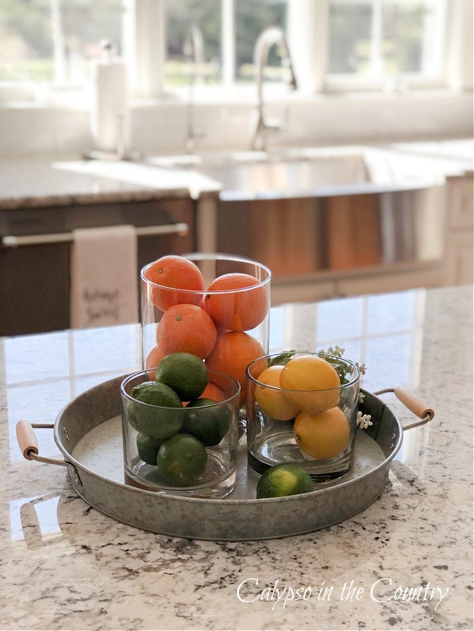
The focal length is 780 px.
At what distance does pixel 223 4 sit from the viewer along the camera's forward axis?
323cm

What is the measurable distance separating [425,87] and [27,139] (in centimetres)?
187

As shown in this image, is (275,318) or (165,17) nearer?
(275,318)

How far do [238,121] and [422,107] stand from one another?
915 mm

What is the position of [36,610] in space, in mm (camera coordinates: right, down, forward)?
(-148, 219, 578)

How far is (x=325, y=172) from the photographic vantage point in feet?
10.0

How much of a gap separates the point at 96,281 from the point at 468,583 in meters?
1.74

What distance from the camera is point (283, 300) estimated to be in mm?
2527

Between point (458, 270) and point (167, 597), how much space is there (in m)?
2.41

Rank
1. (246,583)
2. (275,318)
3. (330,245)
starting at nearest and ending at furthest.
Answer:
(246,583)
(275,318)
(330,245)

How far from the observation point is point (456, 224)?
2773 mm

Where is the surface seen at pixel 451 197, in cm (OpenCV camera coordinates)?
(75, -42, 273)

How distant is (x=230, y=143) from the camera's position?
10.5 feet

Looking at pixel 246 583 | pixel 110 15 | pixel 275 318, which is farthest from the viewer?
pixel 110 15

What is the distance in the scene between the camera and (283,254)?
248 centimetres

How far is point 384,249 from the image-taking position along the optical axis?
2.60 metres

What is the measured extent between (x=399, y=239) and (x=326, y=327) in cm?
146

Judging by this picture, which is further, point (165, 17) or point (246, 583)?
point (165, 17)

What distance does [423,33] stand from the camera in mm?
3666

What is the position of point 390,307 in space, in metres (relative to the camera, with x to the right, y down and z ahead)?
(0.26, -0.01, 1.33)

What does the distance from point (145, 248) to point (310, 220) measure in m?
0.54

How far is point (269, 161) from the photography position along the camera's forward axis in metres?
2.95

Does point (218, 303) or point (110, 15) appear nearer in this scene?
point (218, 303)
